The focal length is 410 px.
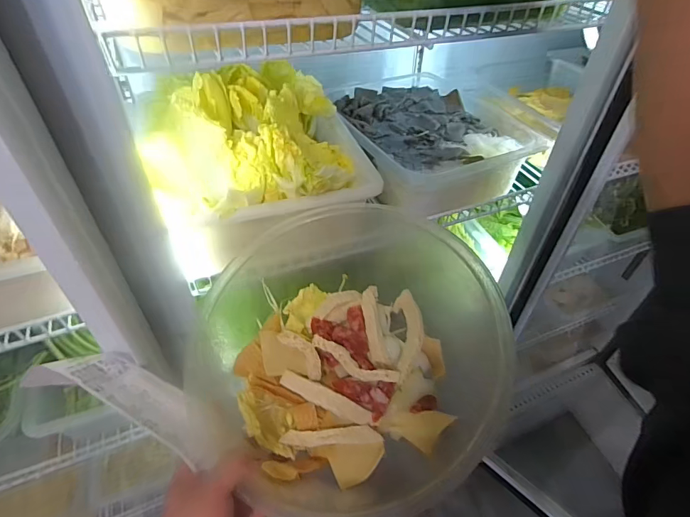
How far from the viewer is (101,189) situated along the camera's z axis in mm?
340

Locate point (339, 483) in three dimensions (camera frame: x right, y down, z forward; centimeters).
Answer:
(-0.4, 20.6, 37.5)

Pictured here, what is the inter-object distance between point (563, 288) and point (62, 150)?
1.374 metres

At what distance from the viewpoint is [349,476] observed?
378mm

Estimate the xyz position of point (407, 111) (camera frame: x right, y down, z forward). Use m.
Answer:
(0.112, -0.260, 0.725)

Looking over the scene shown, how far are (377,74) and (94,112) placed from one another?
68.4 cm

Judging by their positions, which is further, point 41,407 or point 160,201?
point 41,407

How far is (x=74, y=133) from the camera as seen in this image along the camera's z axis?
30.8 centimetres

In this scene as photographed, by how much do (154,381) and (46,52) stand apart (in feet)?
0.912

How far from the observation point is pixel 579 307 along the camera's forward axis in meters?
1.261

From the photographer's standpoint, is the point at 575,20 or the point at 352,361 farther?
the point at 575,20

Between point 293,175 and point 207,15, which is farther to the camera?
point 293,175

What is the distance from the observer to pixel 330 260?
0.583 meters

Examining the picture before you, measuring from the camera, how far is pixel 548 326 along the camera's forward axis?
1326mm

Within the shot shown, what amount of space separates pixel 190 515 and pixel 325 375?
17.9 cm

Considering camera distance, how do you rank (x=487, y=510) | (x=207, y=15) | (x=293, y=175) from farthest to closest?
(x=487, y=510)
(x=293, y=175)
(x=207, y=15)

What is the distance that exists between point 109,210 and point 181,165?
0.459ft

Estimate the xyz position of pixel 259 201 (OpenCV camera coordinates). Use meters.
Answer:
(-0.101, -0.068, 0.493)

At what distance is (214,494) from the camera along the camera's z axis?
0.307m

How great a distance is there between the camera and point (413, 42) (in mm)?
407

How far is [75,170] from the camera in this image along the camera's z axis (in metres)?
0.321

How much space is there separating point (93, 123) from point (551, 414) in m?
1.576

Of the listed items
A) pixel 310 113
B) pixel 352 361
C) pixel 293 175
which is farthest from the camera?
pixel 310 113
